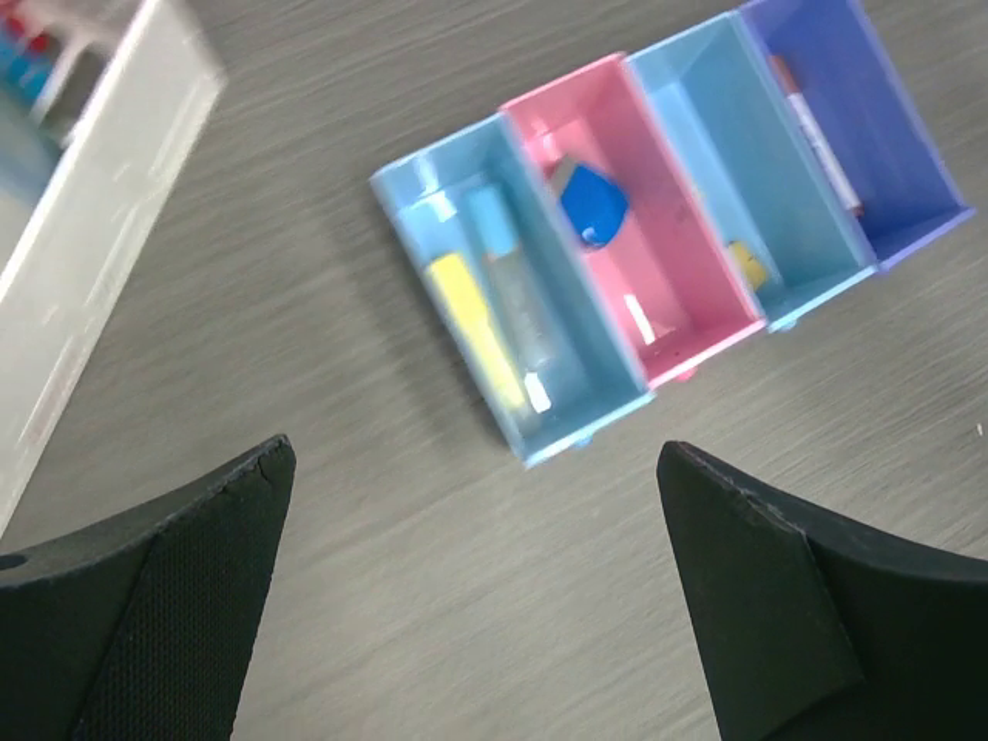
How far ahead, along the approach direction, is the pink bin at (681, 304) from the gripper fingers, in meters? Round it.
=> Estimated 0.20 meters.
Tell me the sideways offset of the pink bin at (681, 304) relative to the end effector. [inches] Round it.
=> My estimate is 5 inches to the right.
